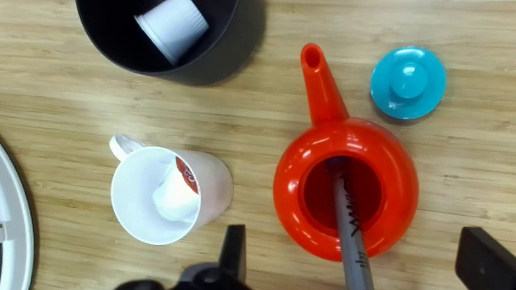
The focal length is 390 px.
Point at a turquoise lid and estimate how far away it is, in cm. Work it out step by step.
Pixel: (408, 75)
Edge pixels: (371, 82), (445, 82)
Span in the image = 445 - 371 = 74 px
Real span ≈ 5.6 cm
Distance = focal length * real span / span in the image = 390 * 5.6 / 74 = 29.5 cm
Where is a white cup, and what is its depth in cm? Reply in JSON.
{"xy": [161, 209], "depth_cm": 32.5}
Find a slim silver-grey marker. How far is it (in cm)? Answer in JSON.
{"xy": [356, 259], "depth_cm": 21.9}
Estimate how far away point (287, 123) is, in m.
0.344
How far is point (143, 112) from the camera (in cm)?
37.3
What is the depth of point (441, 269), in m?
0.326
